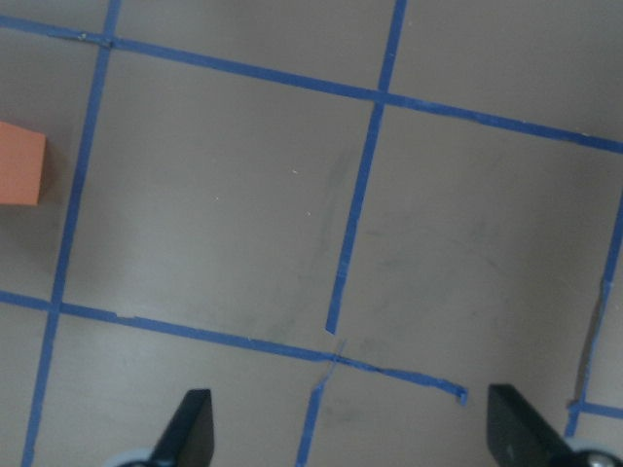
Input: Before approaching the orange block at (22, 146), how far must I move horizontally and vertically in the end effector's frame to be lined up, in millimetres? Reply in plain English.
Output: It's 252 millimeters left and 108 millimeters up in the gripper's frame.
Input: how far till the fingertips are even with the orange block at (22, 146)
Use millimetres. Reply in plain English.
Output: Close to 218 millimeters.
